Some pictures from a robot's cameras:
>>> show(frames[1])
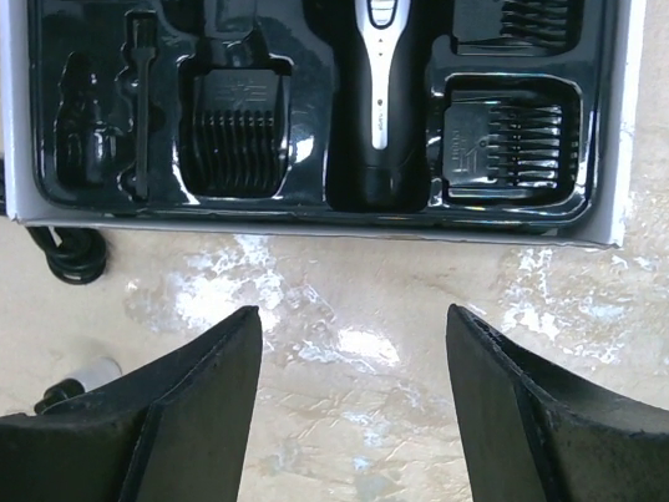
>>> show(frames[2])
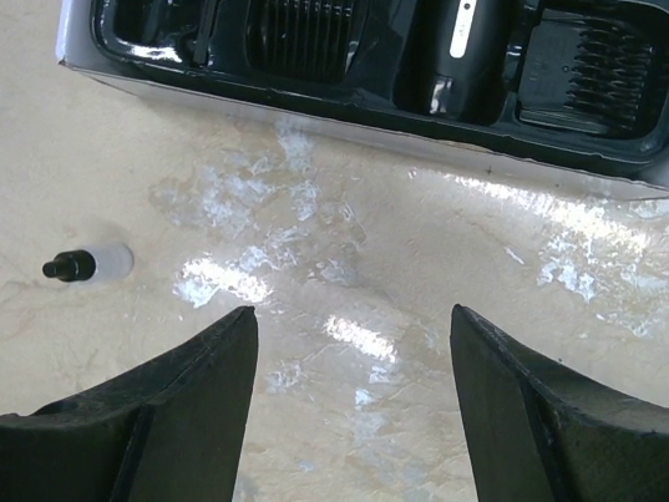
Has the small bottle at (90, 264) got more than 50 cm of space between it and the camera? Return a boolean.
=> False
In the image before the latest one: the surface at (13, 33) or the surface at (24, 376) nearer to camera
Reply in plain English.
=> the surface at (13, 33)
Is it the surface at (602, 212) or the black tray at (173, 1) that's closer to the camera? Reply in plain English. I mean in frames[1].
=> The surface at (602, 212) is nearer the lens.
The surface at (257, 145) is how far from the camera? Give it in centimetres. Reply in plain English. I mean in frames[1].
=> That's 22.6 cm.
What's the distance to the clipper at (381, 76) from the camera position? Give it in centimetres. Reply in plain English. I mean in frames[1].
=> Estimated at 21.3 cm.
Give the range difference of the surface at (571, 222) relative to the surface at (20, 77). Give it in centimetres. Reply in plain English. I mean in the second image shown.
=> Approximately -5.2 cm.
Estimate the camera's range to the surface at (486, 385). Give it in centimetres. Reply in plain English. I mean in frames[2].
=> 10.6 cm or so.
